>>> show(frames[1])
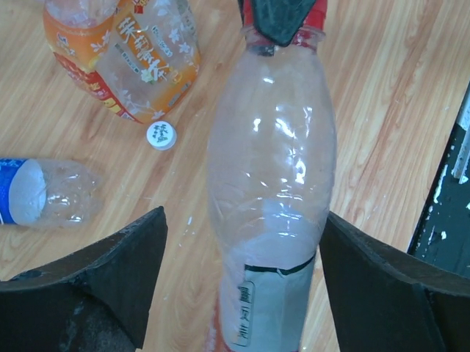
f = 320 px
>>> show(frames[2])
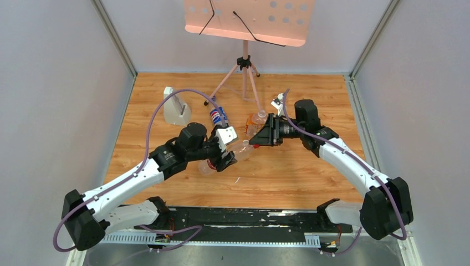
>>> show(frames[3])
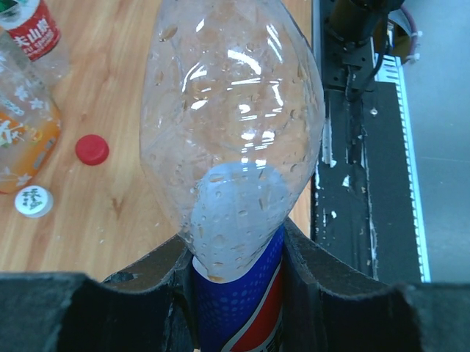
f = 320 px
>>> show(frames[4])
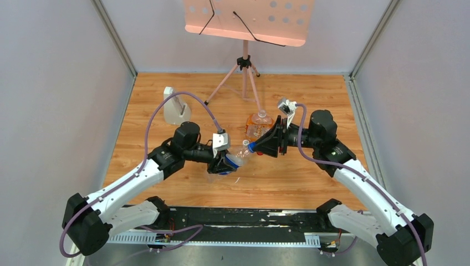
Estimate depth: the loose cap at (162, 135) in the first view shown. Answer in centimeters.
33.6

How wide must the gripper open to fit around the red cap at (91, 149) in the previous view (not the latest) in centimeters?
3.3

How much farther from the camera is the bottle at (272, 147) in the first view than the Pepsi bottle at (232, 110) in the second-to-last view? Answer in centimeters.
3.9

